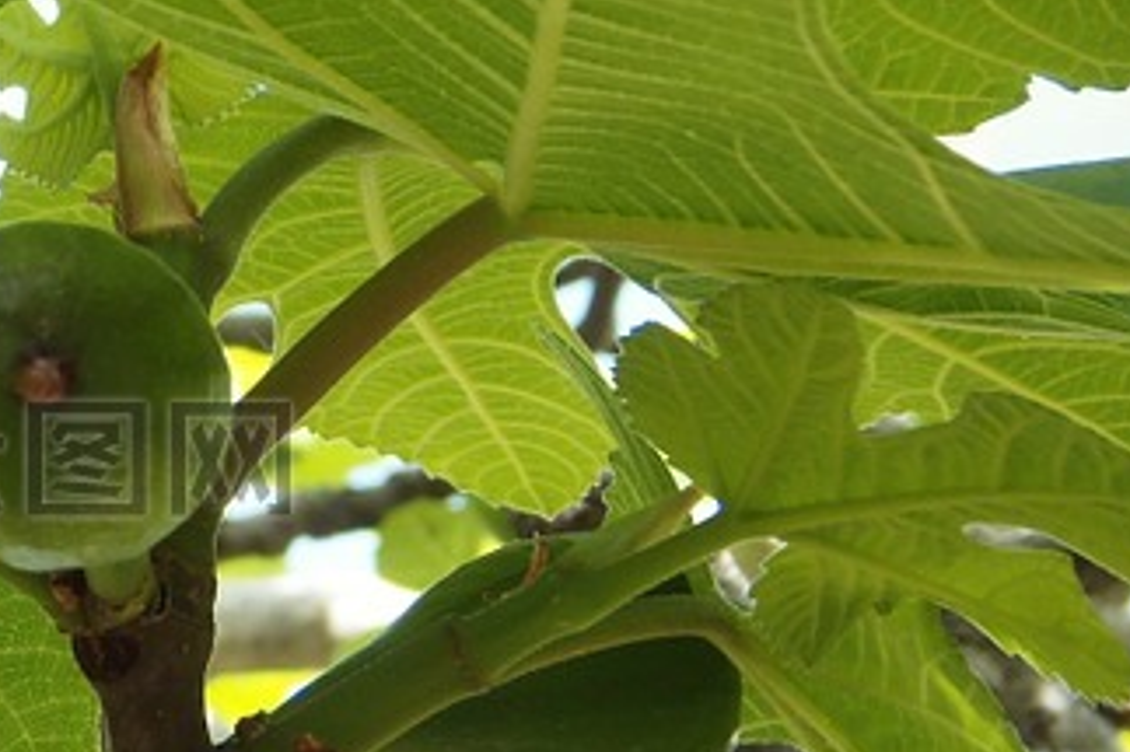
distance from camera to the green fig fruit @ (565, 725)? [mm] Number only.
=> 339
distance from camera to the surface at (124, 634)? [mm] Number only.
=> 336
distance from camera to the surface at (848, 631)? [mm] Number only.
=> 354
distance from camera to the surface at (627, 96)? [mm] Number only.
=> 325
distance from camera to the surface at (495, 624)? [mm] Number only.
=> 335
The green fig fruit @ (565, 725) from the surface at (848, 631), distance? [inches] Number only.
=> 1.3
